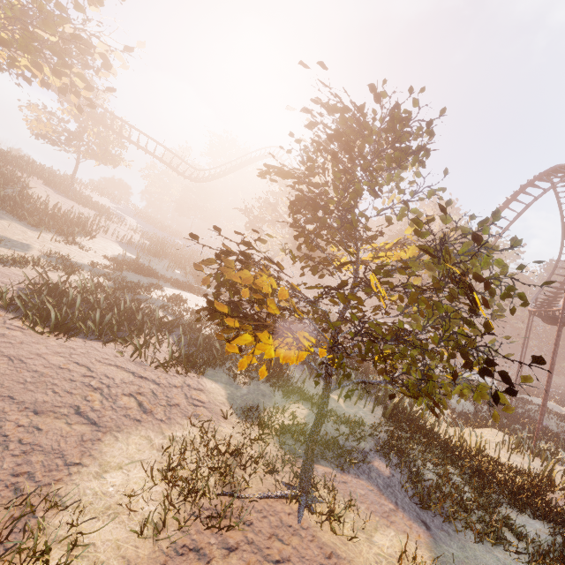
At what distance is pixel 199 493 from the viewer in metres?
5.16

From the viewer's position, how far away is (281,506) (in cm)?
549

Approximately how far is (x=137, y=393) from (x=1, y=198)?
849 inches

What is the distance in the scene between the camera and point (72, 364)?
689cm

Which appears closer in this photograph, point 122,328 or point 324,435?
point 324,435

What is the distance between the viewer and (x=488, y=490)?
9.79 metres

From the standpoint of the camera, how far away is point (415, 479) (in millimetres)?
7184

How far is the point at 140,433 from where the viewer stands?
5973mm

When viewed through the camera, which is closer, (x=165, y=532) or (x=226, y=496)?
(x=165, y=532)

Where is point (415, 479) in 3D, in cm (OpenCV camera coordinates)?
(338, 502, 718)

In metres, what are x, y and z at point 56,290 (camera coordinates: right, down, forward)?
(-8.40, 0.28, 10.48)

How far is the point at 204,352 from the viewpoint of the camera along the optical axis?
36.9ft

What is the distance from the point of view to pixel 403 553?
192 inches

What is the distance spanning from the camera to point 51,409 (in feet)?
17.9

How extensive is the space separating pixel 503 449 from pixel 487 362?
15.5 metres

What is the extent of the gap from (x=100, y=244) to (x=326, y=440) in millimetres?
22300

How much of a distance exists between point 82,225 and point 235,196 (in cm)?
4210

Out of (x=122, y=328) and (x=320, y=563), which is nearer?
(x=320, y=563)

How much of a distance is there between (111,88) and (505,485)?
84.3ft

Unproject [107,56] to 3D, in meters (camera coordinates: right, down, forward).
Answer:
(-9.29, -12.00, 14.98)

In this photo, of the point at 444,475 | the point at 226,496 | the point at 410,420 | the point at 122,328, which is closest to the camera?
the point at 226,496

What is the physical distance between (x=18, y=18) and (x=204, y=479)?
17.6 meters

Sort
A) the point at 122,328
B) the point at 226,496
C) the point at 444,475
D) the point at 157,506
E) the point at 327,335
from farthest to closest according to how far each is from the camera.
the point at 327,335
the point at 122,328
the point at 444,475
the point at 226,496
the point at 157,506
